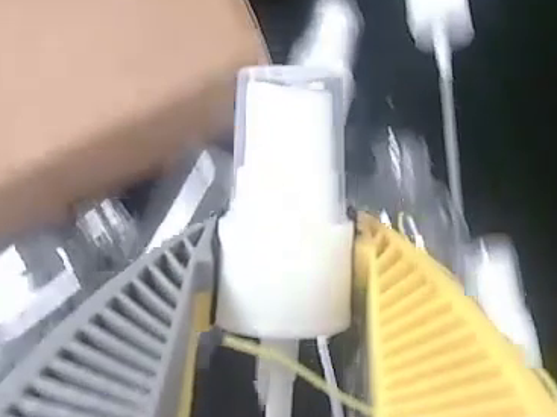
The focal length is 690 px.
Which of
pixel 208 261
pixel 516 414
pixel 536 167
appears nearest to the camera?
pixel 516 414

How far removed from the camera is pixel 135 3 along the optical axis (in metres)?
0.312

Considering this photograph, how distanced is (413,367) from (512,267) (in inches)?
6.78

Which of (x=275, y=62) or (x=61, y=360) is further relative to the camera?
(x=275, y=62)

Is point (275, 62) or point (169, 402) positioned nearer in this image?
point (169, 402)

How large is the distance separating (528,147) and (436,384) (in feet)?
0.634

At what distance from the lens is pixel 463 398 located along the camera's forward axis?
8.9cm

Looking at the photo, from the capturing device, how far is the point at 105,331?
0.334 feet

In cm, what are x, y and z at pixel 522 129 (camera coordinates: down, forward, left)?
(-3.1, 26.5, -9.6)

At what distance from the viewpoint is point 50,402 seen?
0.295ft

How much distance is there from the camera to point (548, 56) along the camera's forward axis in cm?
27.0

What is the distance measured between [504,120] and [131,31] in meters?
0.167

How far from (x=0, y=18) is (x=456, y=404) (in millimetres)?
303

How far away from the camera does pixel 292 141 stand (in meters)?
0.121

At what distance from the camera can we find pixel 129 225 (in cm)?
28.4

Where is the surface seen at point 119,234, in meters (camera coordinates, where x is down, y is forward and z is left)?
(0.010, 0.284, 0.064)

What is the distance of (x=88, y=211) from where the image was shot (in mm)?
290

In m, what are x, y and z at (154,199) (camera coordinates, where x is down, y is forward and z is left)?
(-0.004, 0.285, 0.051)

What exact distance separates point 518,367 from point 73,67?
0.866ft

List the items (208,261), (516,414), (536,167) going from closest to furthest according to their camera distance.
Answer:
(516,414)
(208,261)
(536,167)

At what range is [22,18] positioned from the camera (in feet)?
1.058
